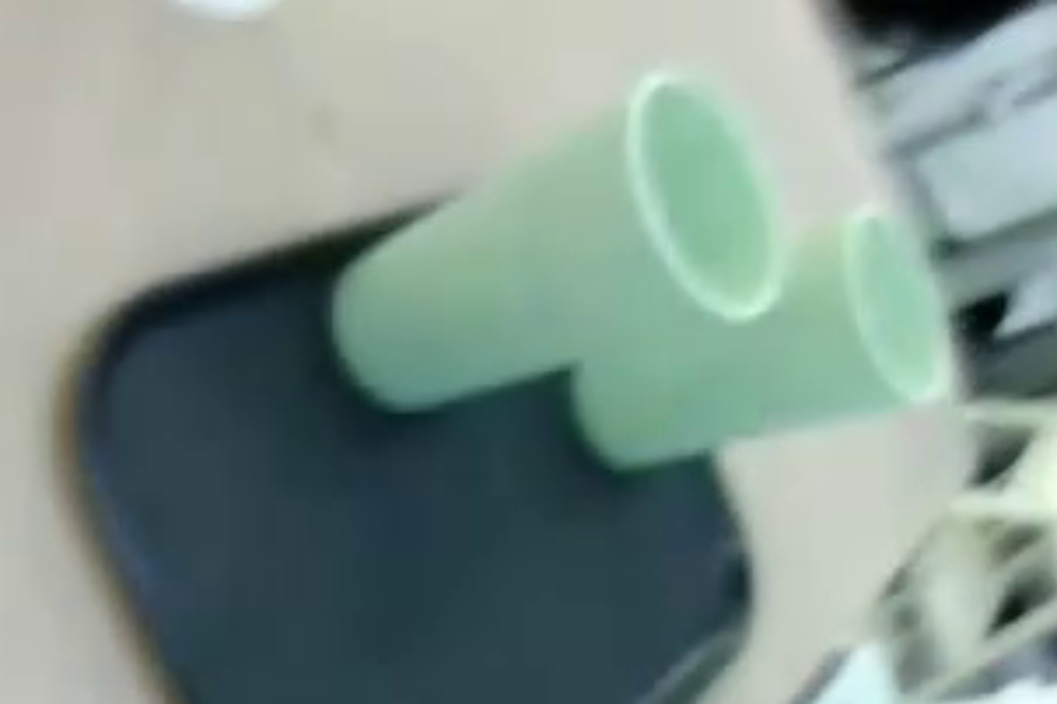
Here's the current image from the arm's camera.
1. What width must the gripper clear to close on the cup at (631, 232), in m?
Somewhere near 0.072 m.
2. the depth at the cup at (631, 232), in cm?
39.5 cm, roughly.
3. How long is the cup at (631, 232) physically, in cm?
Probably 17.6 cm.
